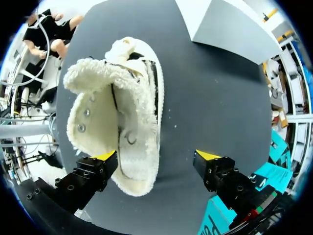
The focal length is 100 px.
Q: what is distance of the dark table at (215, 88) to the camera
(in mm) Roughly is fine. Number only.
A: 187
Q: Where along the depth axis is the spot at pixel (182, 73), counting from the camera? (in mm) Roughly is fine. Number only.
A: 186
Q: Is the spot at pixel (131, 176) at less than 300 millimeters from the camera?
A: yep
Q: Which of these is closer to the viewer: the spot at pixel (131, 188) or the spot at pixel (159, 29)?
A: spot at pixel (131, 188)
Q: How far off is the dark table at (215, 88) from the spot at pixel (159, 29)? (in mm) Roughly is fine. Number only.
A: 194
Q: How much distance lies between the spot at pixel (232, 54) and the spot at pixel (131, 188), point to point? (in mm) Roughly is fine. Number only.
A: 390
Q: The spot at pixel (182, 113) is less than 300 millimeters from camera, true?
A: yep
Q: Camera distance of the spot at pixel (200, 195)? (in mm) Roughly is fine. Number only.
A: 178
